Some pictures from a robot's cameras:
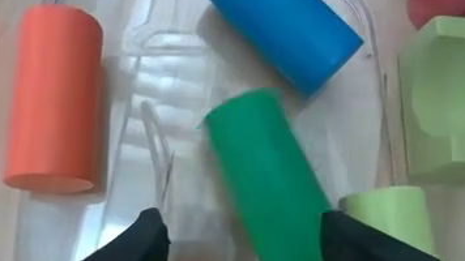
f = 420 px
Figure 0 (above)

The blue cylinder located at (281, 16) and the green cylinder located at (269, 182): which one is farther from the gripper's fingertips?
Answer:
blue cylinder
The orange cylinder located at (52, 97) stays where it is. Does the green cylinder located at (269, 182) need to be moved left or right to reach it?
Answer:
left
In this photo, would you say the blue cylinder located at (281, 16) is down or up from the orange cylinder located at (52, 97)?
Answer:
up
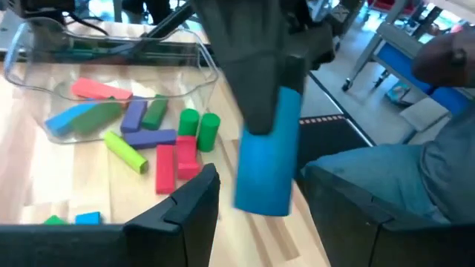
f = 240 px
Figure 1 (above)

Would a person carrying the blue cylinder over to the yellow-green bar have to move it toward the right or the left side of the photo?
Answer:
left
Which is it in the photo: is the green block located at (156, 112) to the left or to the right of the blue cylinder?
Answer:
left
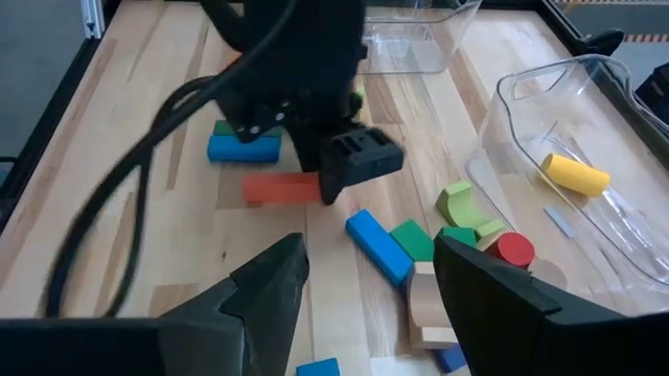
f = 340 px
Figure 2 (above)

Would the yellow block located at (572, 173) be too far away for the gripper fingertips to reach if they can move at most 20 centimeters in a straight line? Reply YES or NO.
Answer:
YES
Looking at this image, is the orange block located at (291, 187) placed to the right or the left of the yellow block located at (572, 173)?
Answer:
left
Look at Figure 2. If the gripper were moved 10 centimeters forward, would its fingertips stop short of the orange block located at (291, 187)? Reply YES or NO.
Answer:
YES
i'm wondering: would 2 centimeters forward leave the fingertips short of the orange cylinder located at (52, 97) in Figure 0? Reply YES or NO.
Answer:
YES
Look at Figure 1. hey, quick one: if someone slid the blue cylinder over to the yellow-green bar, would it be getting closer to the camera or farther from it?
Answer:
farther
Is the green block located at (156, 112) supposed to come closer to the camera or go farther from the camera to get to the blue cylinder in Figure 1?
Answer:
closer
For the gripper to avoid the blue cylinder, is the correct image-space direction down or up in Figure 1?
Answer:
down
